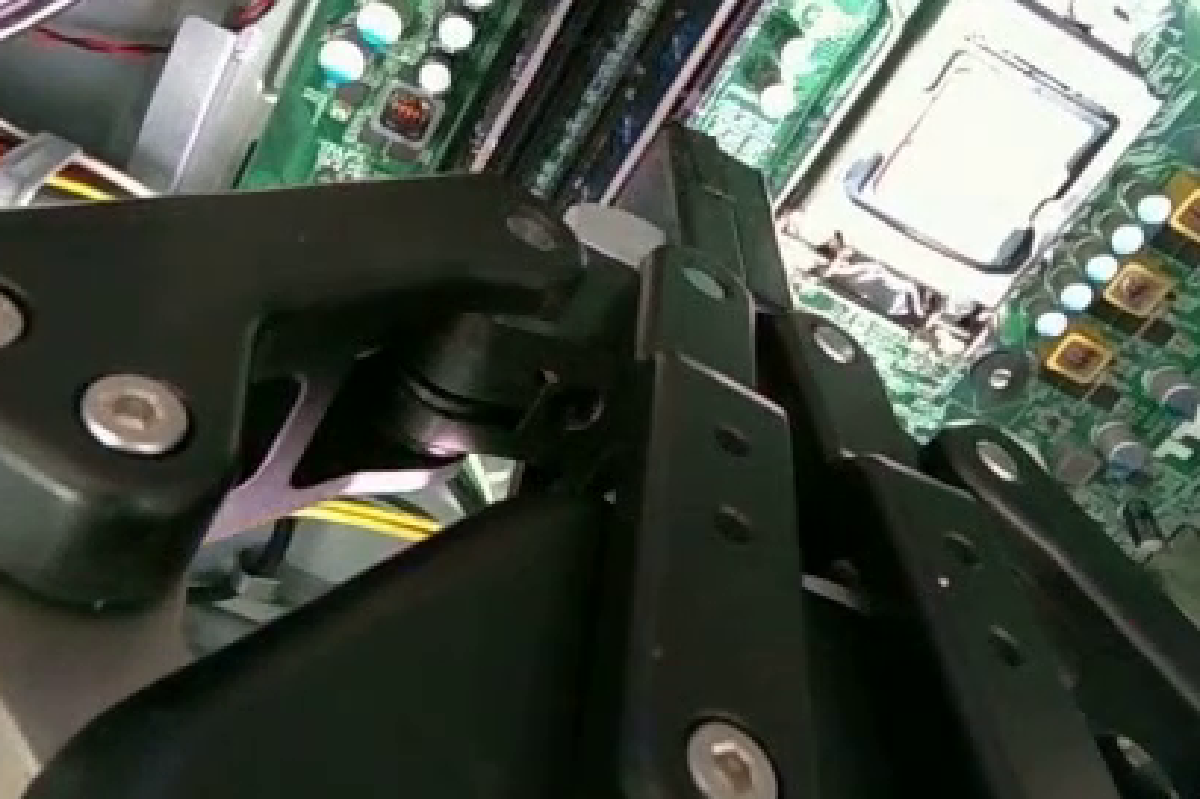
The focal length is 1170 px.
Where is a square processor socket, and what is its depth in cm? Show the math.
Pixel: (986, 128)
Edge pixels: (891, 268), (1064, 22)
Size in pixels = sqrt((1064 - 891)^2 + (268 - 22)^2) = 301 px
Real size ≈ 5.5 cm
Depth = focal length * real size / size in pixels = 1170 * 5.5 / 301 = 21.4 cm
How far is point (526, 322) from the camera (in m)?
0.110
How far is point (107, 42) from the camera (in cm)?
22.5
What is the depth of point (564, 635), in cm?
7.6
